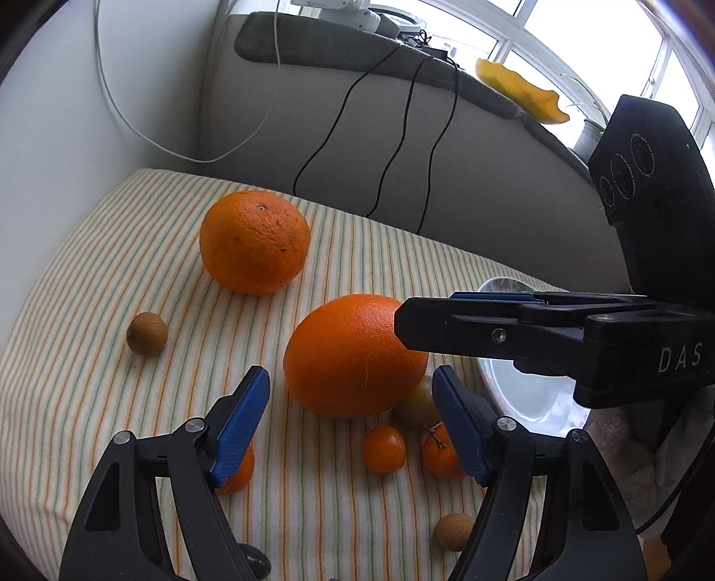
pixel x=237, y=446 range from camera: 8cm
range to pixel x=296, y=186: 40cm
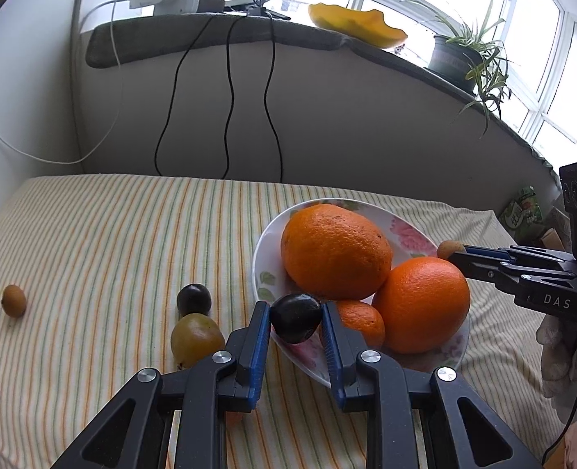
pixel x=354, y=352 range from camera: 8cm
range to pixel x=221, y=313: 16cm
